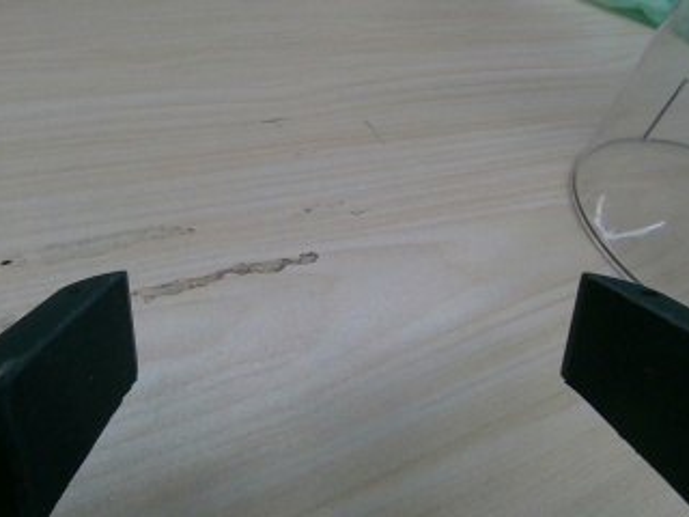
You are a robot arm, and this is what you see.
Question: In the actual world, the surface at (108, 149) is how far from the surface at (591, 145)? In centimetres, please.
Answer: About 22.5 centimetres, straight-line.

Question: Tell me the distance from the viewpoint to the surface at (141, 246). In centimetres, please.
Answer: Estimated at 15.5 centimetres.

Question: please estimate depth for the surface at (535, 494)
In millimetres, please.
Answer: Around 127 millimetres.

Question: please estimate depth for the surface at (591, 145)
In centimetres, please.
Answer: 24.1 centimetres or so.

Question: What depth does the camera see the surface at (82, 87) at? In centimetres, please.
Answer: About 20.8 centimetres from the camera.

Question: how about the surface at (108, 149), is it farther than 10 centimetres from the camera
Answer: yes

